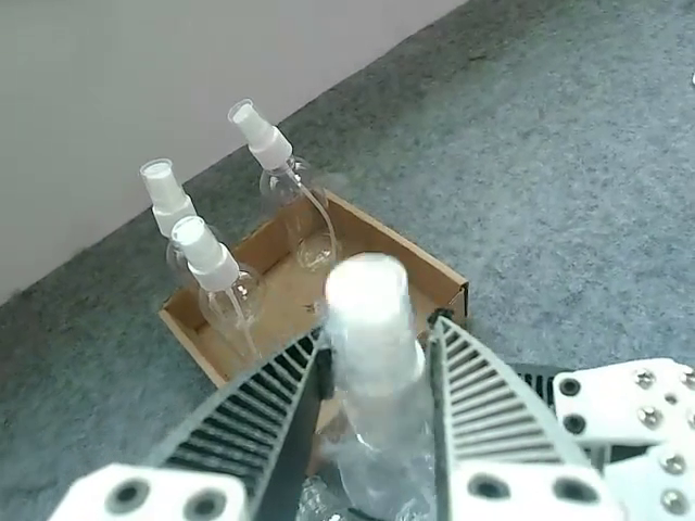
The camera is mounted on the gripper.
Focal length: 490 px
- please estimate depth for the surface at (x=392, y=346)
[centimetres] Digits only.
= 12.0
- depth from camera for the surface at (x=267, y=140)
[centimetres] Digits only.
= 29.2
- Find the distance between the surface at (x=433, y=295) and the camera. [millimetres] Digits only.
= 332
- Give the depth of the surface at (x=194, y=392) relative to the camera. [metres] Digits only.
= 0.342
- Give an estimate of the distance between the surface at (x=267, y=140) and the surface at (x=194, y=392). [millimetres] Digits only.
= 181
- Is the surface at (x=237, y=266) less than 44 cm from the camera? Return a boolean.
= true
